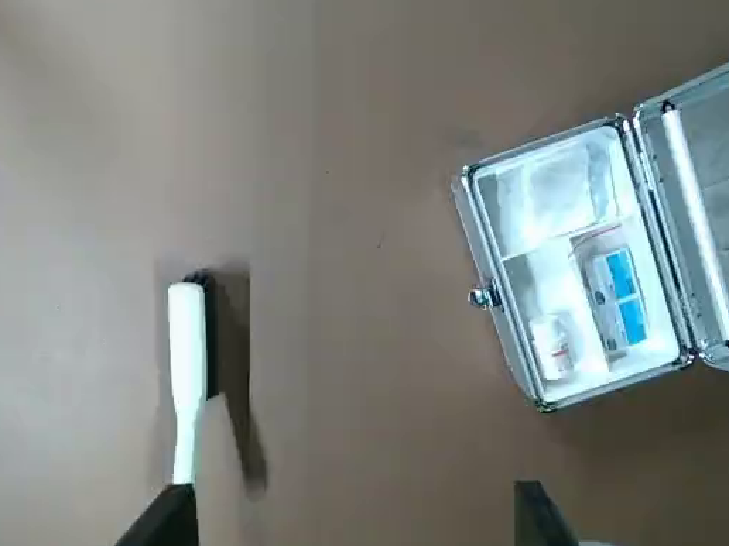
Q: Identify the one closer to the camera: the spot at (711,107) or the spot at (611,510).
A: spot at (711,107)
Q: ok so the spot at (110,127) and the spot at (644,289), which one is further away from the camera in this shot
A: spot at (110,127)
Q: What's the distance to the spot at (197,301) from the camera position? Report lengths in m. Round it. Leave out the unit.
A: 0.60
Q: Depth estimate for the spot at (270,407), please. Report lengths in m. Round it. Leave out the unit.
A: 0.65
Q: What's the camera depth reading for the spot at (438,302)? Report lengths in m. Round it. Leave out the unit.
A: 0.63
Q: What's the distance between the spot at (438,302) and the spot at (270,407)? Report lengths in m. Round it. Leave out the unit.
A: 0.23
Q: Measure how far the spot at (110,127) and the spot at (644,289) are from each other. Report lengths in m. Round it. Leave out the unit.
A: 0.60
